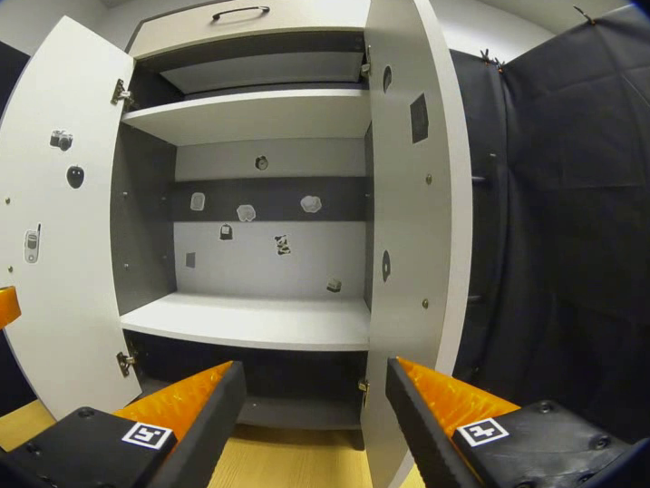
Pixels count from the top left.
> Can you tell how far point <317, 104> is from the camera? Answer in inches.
17.8 inches from the camera.
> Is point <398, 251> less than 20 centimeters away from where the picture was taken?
no
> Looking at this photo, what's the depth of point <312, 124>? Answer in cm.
I'd estimate 55.9 centimeters.
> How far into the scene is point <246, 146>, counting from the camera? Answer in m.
Looks like 0.651 meters.
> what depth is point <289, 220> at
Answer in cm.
66.9 centimeters from the camera.
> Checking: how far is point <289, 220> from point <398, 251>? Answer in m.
Roughly 0.425 meters in a straight line.
